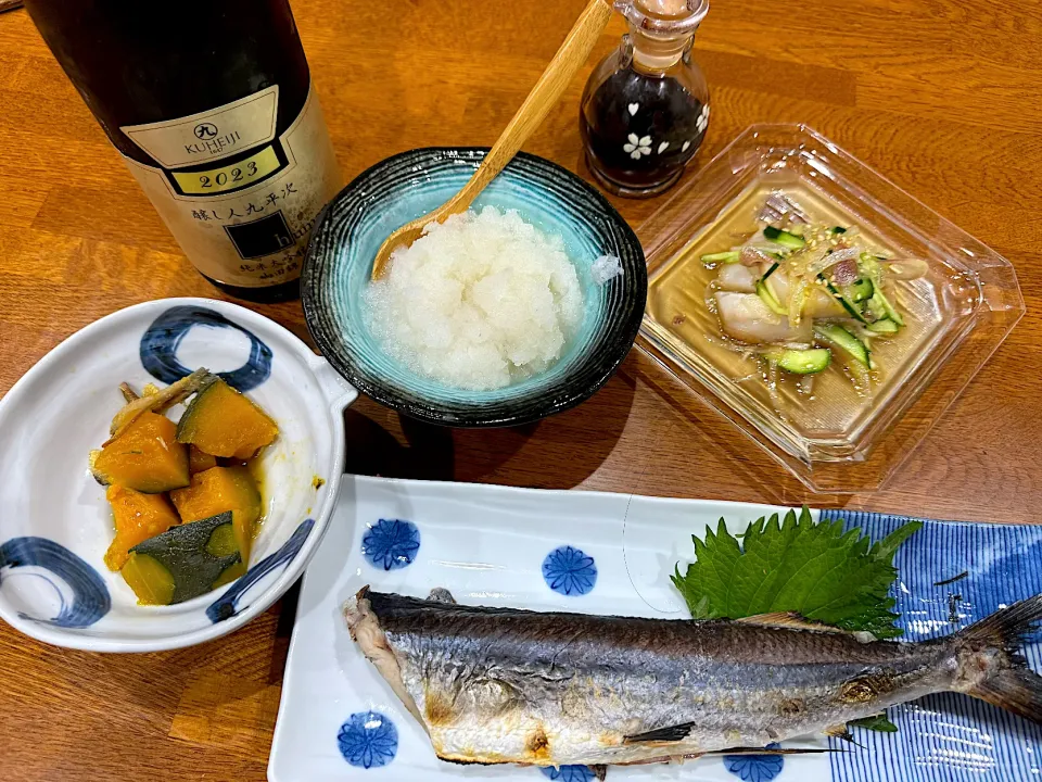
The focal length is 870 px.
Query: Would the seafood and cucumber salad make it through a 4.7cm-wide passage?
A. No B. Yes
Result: A.
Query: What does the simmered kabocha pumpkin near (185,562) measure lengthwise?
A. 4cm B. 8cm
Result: A.
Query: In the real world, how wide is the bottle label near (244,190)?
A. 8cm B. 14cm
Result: A.
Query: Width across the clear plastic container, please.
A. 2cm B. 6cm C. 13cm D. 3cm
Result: C.
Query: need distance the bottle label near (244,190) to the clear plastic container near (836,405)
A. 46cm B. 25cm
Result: B.
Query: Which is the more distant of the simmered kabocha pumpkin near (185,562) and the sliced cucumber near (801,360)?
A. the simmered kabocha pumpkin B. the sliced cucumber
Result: B.
